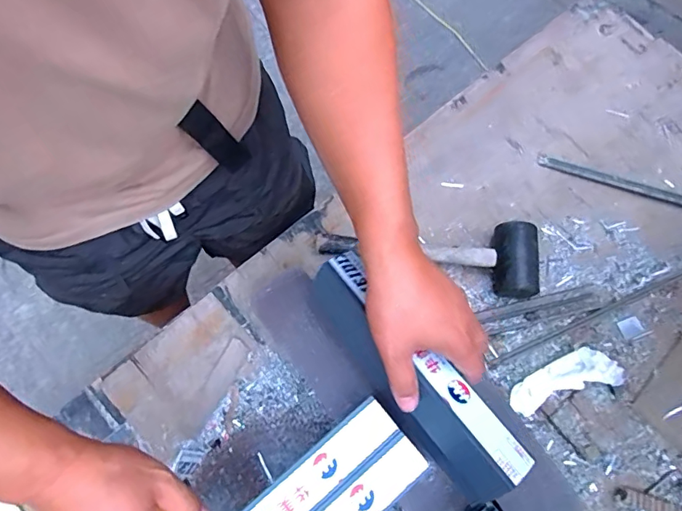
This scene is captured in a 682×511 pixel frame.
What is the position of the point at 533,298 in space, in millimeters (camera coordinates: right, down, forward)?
(274, 61, 670)

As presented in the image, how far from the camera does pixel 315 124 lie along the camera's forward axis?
1.318 ft

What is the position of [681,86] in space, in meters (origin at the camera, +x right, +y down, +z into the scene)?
(0.537, -0.267, 0.741)

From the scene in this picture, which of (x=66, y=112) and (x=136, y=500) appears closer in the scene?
(x=66, y=112)

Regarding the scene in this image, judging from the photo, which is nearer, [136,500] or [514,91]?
[136,500]

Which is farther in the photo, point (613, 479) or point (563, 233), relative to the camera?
point (563, 233)

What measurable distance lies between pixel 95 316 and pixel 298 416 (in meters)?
0.976

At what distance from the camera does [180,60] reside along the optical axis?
325 millimetres

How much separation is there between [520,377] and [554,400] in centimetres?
5.1

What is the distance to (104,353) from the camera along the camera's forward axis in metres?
1.316

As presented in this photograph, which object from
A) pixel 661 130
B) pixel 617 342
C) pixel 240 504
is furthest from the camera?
pixel 661 130

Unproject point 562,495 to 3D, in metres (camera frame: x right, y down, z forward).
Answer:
(0.244, 0.265, 0.520)

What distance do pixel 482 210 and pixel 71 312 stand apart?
120.1cm

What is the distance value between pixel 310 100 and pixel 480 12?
1553 mm

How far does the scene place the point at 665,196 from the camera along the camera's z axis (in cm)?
69.7

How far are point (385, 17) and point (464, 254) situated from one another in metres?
0.374

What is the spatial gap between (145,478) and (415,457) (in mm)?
245

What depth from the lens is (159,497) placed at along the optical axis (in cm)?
40.7

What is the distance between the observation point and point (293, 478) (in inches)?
17.84

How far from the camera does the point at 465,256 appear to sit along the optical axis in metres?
0.662

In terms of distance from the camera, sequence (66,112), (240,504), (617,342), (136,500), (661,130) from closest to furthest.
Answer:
(66,112)
(136,500)
(240,504)
(617,342)
(661,130)

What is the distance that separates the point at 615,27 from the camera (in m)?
0.771

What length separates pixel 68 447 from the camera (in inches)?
14.93
